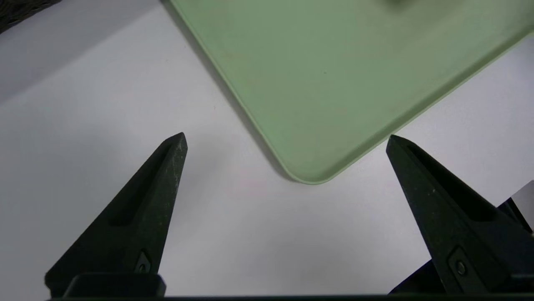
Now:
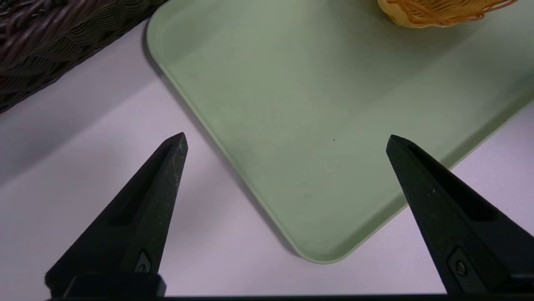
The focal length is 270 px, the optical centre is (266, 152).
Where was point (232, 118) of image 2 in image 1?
[231, 48]
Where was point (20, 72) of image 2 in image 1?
out of view
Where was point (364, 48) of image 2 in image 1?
out of view
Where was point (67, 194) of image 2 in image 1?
[74, 110]
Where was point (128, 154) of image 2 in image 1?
[132, 76]
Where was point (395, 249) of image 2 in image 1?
[376, 179]
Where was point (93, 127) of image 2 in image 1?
[98, 48]
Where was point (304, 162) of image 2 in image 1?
[297, 93]
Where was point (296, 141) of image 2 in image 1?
[291, 73]
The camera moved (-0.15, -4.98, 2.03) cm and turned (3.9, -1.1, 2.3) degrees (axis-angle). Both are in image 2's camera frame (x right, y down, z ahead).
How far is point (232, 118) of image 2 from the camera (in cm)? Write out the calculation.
Match in image 1: (231, 48)
Lens distortion: small
With the camera's turn undone = (231, 48) rotated by (-3.9, 1.1, -2.3) degrees = (233, 70)
Parallax in y = 70 - 118 = -48 px
Pixels from centre = 70 - 152 = -82 px
Depth = (focal length · move down - pixels from centre · move ahead) / parallax = (270 · (-4.98) - (-82) · 2.03) / (-48) = (-1344.6 - (-166.46)) / (-48) = -1178.14 / (-48) = 24.5 cm
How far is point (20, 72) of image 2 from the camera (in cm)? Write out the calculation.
Match in image 1: out of view, so can't triangulate
Depth by eye ≈ 17.7 cm
